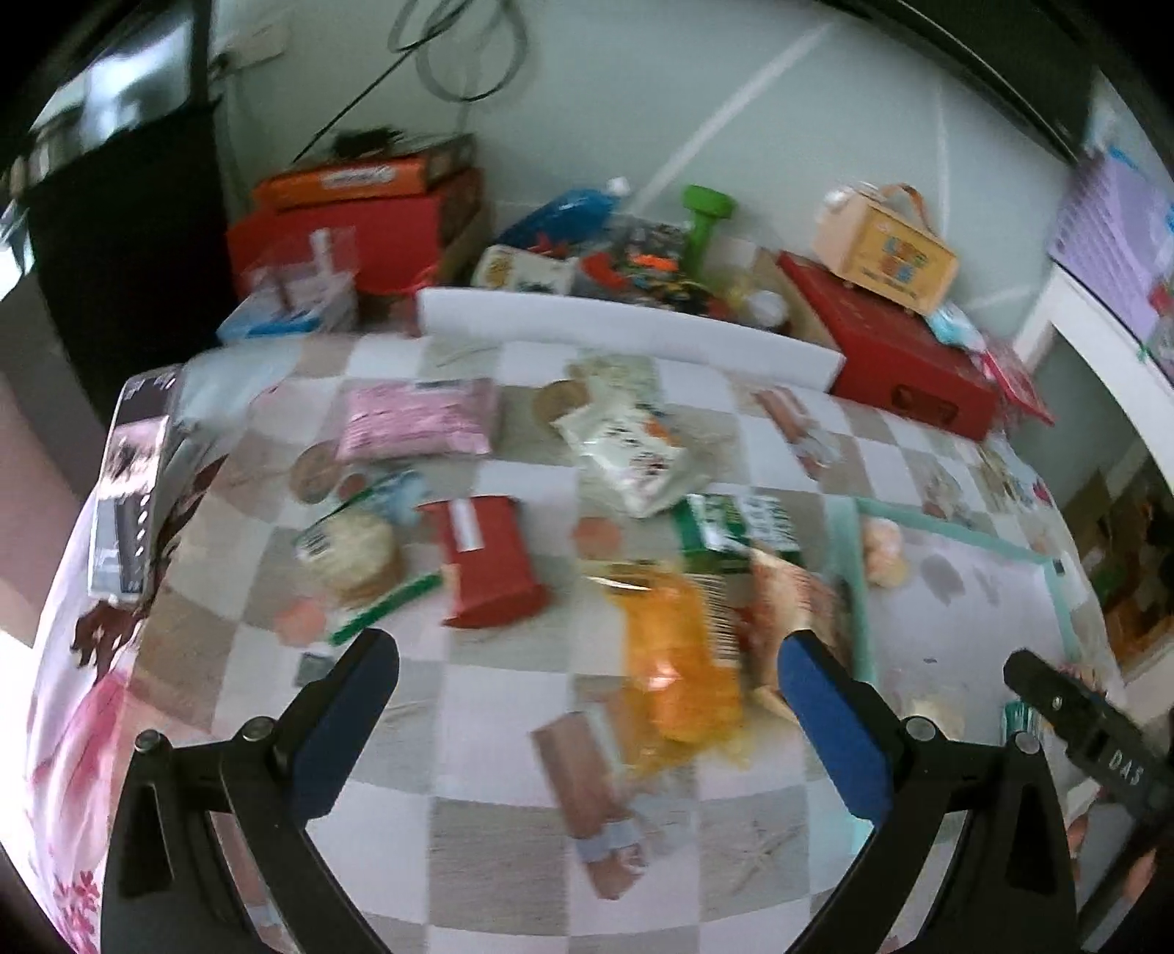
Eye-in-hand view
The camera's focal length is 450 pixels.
[request] Suppose the orange packet at pixel 679,660 stays put and the red packet at pixel 488,561 gets nudged toward it. Seen from the camera, does the red packet at pixel 488,561 slide left or right?
[reply] right
[request] Which of the two gets the smaller horizontal pixel coordinate, the green-and-white packet at pixel 737,521 or the red packet at pixel 488,561?
[reply] the red packet
[request] To widen the gap between the pink packet at pixel 414,422 and the orange packet at pixel 679,660 by moving only the pink packet at pixel 414,422, should it be shoved left or right in the image?
[reply] left
[request] After rotating the image 180 degrees, does the white packet at pixel 631,448 appear to the left of the pink packet at pixel 414,422?
[reply] yes
